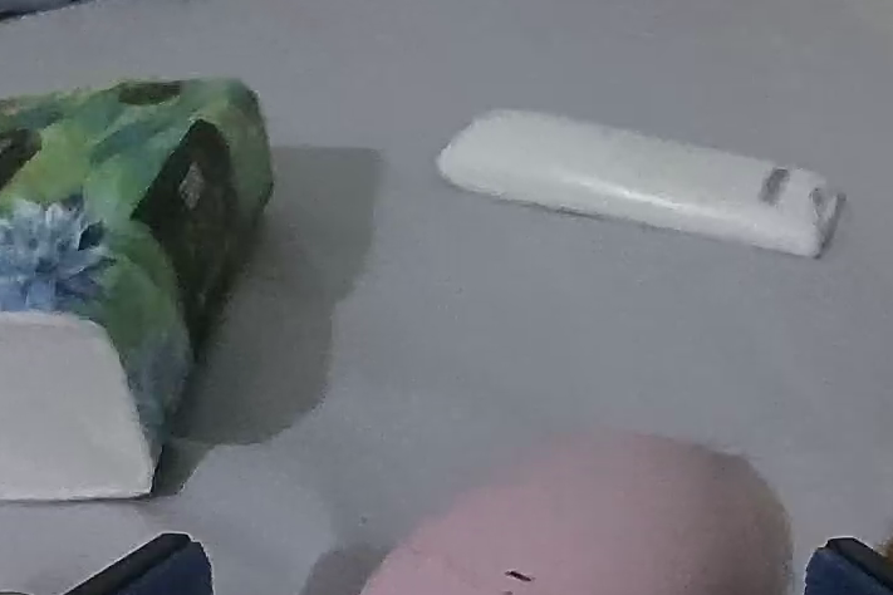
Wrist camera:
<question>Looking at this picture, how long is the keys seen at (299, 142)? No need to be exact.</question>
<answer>I can't find the keys in this picture.</answer>
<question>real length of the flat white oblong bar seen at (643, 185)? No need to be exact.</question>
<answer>Best guess, 12 centimeters.</answer>
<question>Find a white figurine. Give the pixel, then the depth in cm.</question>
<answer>I can't answer that: there isn't a white figurine in the photo.</answer>
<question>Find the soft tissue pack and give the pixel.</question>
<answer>(40, 285)</answer>
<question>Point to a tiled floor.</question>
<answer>I'd need a view that shows the tiled floor, and this one doesn't.</answer>
